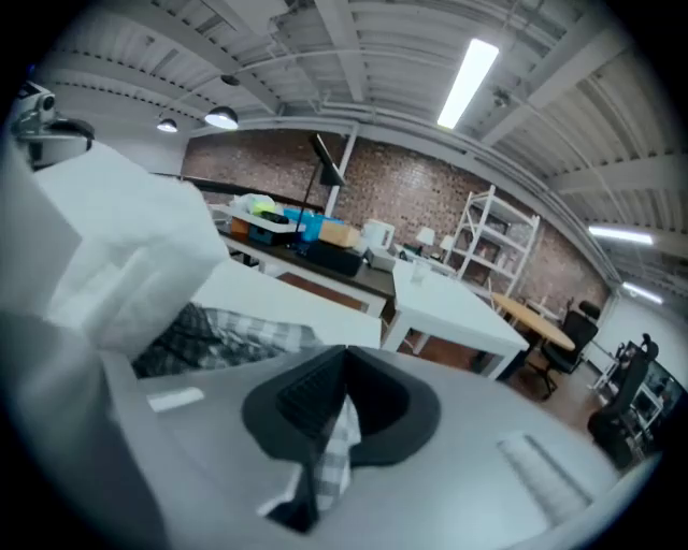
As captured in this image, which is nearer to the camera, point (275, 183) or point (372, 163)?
point (372, 163)

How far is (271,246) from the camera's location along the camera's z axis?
2.113 ft

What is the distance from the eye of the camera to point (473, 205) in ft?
7.051

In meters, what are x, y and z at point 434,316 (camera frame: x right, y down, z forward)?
(0.279, 0.153, 0.463)

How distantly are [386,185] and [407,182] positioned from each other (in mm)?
352

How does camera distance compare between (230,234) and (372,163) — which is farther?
(372,163)

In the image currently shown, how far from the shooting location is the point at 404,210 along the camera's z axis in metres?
2.455

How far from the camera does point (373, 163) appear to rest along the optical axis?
2392 millimetres

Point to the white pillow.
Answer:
(117,236)

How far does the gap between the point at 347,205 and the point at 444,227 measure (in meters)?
1.640

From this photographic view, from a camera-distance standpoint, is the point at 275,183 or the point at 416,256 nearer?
the point at 416,256

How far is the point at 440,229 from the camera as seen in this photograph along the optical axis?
238.5 centimetres

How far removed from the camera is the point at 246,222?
2.221 ft

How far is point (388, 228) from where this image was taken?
1075 mm

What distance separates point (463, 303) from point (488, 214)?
254.3cm

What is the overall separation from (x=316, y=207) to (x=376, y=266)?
2106mm

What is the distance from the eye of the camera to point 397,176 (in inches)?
92.86

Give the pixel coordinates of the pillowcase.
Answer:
(232, 329)

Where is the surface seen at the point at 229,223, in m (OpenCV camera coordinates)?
(-0.665, -0.250, 0.796)
